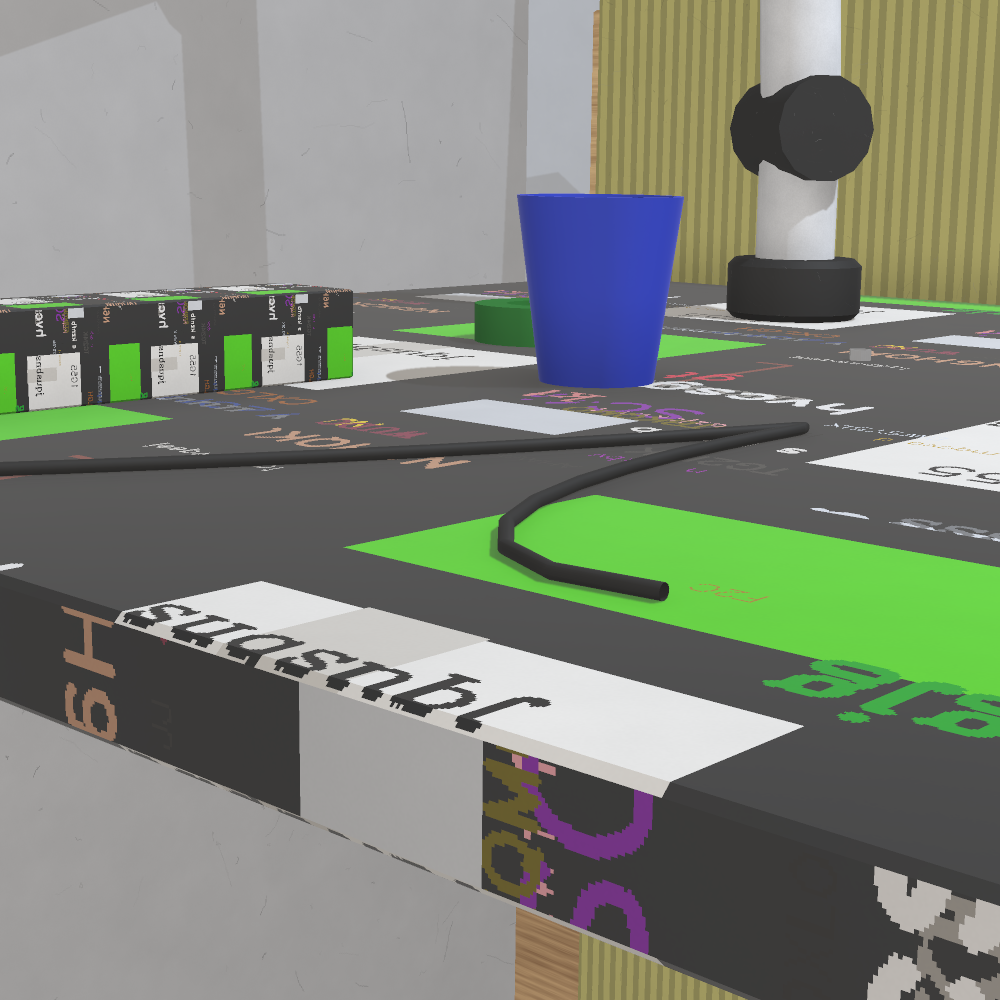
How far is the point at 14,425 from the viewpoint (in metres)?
0.594

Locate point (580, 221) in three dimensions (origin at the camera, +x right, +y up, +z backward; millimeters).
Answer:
(32, 110, -685)

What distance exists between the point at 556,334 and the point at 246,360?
0.411 ft

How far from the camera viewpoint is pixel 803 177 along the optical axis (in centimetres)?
98.7

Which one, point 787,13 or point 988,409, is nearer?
point 988,409

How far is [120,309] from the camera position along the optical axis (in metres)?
0.645

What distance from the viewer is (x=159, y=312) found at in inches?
25.86

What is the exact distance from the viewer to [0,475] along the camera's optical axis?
1.641ft

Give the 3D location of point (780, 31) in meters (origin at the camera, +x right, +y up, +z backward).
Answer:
(0.159, 0.265, -0.981)

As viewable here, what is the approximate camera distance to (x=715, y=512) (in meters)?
0.462

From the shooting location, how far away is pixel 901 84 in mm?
1169

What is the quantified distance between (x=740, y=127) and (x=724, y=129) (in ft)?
0.850

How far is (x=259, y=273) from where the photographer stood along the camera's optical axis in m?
1.225

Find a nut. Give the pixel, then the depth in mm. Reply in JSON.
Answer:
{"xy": [860, 354], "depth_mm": 808}

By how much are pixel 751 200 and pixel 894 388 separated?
573 mm

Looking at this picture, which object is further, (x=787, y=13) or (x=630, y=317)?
(x=787, y=13)

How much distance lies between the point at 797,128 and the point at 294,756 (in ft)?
2.400

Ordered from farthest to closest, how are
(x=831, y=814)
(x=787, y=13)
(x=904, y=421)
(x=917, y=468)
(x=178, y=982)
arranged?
(x=178, y=982)
(x=787, y=13)
(x=904, y=421)
(x=917, y=468)
(x=831, y=814)
